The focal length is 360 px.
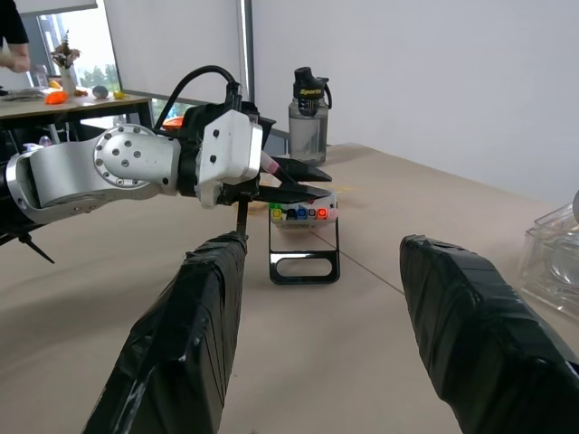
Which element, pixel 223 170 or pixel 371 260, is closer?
pixel 223 170

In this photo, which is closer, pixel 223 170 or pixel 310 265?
pixel 223 170

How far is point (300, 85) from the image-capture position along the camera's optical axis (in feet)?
2.242

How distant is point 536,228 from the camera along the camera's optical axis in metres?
0.344

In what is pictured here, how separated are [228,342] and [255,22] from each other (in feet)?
4.462

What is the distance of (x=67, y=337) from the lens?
32.1 cm

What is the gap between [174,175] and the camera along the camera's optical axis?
0.298m

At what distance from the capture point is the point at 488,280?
0.224ft

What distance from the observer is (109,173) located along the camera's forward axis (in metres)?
0.288

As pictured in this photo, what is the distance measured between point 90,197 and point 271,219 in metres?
0.173

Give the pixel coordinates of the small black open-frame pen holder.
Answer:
[304, 245]

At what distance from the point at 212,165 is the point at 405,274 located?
0.646 ft

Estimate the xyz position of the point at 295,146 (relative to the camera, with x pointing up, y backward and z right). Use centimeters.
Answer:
(14.4, -72.5, 2.0)

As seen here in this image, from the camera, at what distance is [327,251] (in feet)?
1.258

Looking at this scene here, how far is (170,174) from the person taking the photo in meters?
0.293

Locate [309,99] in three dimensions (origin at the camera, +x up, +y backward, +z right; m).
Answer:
(0.228, -0.694, 0.048)

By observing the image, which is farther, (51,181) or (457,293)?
(51,181)

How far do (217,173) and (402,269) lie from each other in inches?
7.37
